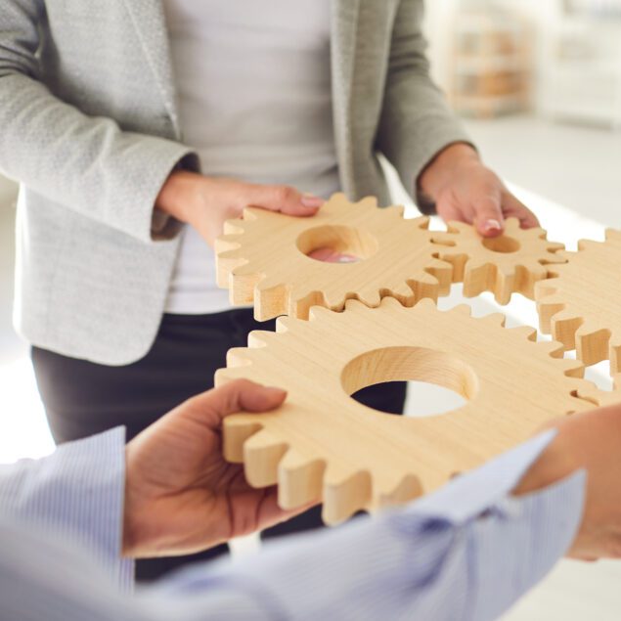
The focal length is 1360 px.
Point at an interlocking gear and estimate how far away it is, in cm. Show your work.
Position in the image: (381, 440)
Endpoints: (225, 427), (583, 368)
Size in the image = sqrt((583 - 225)**2 + (427 - 368)**2) = 363 px
Actual size ~ 25.1 cm
Depth = focal length * actual size / size in the image = 1360 * 25.1 / 363 = 94.0 cm
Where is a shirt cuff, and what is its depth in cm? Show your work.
Position in the image: (482, 484)
Endpoints: (404, 513), (554, 436)
Size in the image = sqrt((554 - 404)**2 + (513 - 436)**2) = 169 px
Actual size ~ 9.8 cm
Depth = focal length * actual size / size in the image = 1360 * 9.8 / 169 = 78.9 cm
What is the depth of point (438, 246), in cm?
117.4
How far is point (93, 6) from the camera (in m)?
1.195
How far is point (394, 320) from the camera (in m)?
1.048
